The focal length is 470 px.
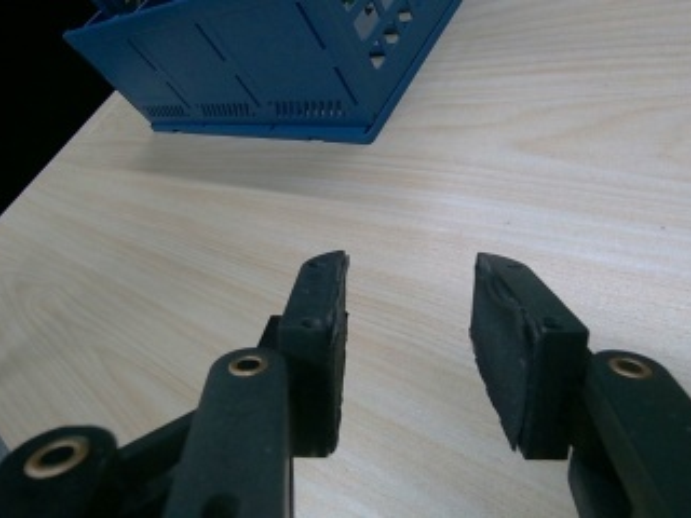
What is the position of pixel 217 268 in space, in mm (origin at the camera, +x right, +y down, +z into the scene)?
(-71, 5, 265)

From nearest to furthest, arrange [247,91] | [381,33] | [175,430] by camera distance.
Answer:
[175,430]
[381,33]
[247,91]

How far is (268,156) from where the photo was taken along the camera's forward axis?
30.5 cm

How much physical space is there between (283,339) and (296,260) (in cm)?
16.5

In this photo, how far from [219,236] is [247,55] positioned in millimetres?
103

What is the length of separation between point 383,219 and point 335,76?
79mm

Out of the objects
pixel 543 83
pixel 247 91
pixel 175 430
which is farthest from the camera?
pixel 247 91

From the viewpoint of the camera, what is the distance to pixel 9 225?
0.46 metres

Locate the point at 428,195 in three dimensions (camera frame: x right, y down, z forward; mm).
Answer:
(39, -30, 219)

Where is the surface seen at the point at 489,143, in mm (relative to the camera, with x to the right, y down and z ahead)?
(68, -55, 218)

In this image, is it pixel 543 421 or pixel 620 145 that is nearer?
pixel 543 421

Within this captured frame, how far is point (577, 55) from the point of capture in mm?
223

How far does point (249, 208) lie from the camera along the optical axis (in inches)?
11.15

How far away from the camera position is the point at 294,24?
0.22 metres

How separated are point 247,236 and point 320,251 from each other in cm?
5.6

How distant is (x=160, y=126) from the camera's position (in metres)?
0.41

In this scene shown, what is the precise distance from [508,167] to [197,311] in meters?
0.17

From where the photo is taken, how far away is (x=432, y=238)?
0.666ft

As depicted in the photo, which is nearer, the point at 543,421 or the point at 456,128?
the point at 543,421

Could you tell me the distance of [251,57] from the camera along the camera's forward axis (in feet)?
0.85

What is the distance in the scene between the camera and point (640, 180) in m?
0.17

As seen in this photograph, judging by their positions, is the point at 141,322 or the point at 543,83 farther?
the point at 141,322
